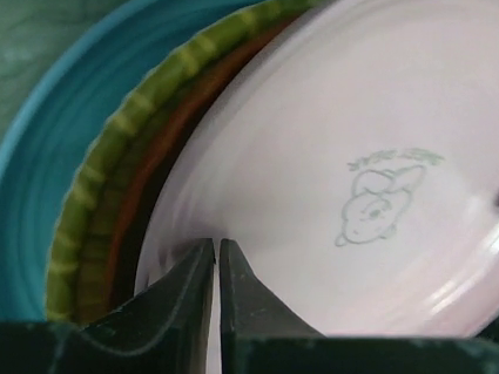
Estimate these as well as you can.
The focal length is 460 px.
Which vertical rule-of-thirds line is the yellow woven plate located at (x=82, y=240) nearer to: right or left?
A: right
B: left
B
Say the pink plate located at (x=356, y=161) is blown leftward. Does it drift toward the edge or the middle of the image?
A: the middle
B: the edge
A
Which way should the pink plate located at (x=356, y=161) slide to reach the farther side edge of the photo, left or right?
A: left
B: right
A
